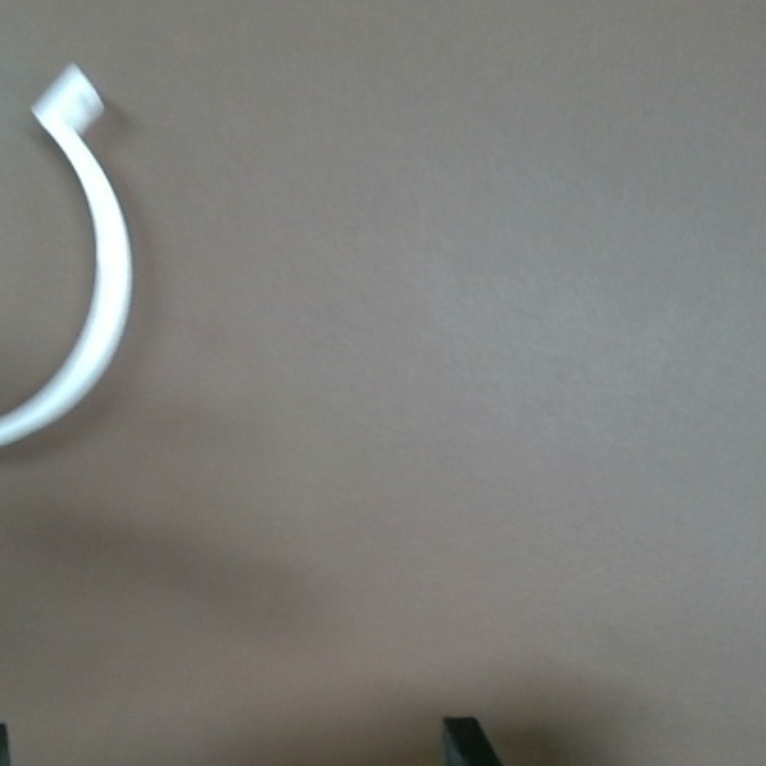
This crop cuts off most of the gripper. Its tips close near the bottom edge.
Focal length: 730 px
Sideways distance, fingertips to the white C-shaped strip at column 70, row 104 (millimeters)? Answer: 72 millimeters left
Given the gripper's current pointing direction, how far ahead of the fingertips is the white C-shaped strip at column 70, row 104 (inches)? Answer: About 6 inches
